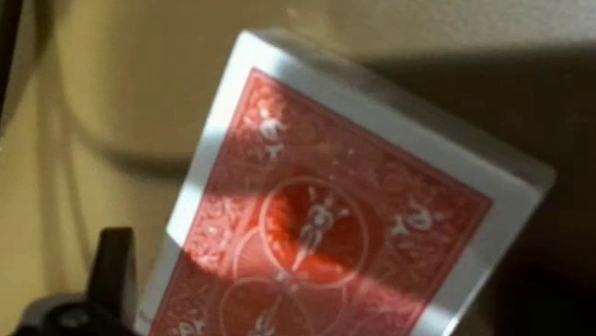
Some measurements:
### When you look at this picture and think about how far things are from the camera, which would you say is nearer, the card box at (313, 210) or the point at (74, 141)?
card box at (313, 210)

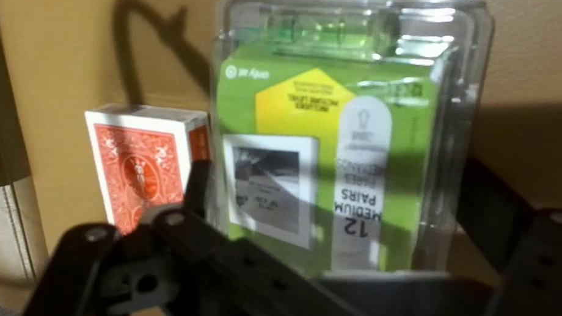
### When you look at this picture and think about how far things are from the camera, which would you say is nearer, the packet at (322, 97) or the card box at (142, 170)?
packet

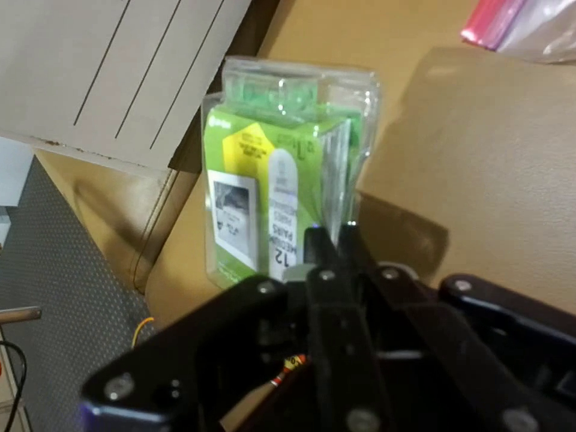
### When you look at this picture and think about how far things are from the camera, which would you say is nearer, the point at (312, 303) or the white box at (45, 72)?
point at (312, 303)

